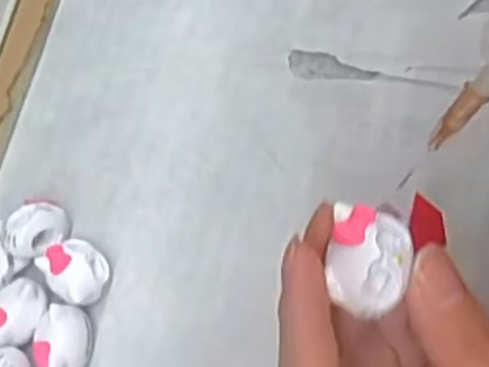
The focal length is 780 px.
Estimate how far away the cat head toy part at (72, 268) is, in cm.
30.3
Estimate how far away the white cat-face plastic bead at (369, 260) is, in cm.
19.2
